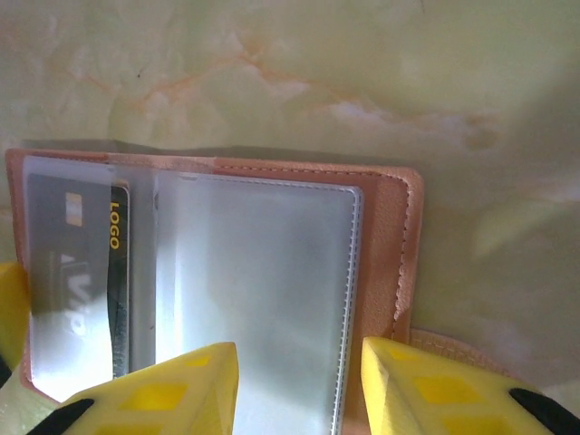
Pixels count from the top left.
Estimate how far from the lens pixel 445,18 is.
Around 8.4 cm.
When you look at this photo, can you tell me which of the two, pixel 522,180 or pixel 256,216, is positioned farther away from the camera that took it?
Looks like pixel 256,216.
Compare the depth of pixel 473,19 and pixel 318,392. Which is farther?
My answer is pixel 318,392.
Please verify whether the lens is less than 6.8 cm from pixel 401,189. Answer yes or no.
No.
From this vantage point, how far off is pixel 521,21?
Somewhere near 7.8 cm.
need distance pixel 401,189 to pixel 445,18
Somewhere around 4.2 cm.
